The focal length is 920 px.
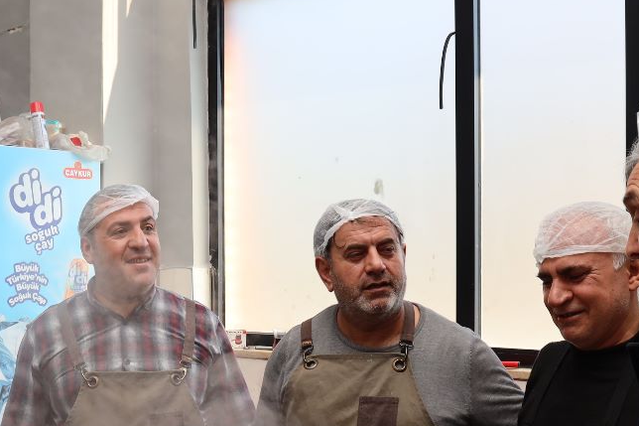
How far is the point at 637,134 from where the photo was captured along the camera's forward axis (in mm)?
3621

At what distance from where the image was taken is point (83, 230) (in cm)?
281

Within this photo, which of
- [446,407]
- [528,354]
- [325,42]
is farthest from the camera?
[325,42]

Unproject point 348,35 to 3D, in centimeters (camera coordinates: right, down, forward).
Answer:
(13, -84, 456)

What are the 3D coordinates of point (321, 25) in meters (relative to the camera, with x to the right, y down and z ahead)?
(0.00, -0.91, 4.64)

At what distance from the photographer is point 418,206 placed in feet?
14.1

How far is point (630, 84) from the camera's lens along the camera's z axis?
3.68 m

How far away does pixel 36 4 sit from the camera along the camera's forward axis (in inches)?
205

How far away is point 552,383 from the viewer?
2.14 metres

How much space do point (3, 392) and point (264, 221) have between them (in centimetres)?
156

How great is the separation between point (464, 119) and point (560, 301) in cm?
208

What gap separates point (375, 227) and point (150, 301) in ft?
2.48

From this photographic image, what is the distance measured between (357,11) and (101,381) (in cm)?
254

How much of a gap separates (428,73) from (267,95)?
906 millimetres

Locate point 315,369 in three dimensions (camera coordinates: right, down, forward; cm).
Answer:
(-1, 43, 248)

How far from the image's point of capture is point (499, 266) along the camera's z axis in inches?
159

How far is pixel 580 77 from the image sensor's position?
12.7ft

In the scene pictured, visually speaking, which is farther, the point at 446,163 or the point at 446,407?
the point at 446,163

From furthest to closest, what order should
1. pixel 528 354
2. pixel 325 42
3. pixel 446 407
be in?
pixel 325 42 → pixel 528 354 → pixel 446 407

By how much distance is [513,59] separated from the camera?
4.05 metres

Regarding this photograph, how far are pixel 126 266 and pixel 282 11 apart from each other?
2.41 m
